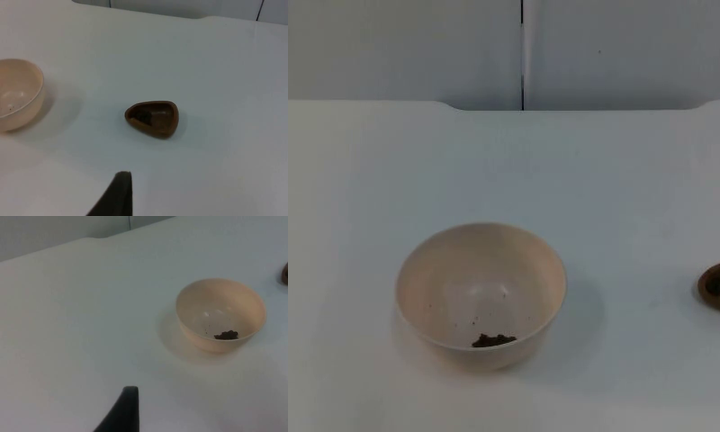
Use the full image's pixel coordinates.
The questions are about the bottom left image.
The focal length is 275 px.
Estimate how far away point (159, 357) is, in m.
0.471
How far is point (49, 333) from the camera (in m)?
0.516
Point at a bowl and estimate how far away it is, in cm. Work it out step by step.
Location: (220, 314)
Edge pixels: (186, 336), (249, 288)
Apparent size = √((249 - 186)² + (336 - 288)²) = 79 px
Actual size ≈ 14.0 cm
Depth = focal length × actual size / apparent size = 275 × 14.0 / 79 = 48.7 cm
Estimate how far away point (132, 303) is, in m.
0.563
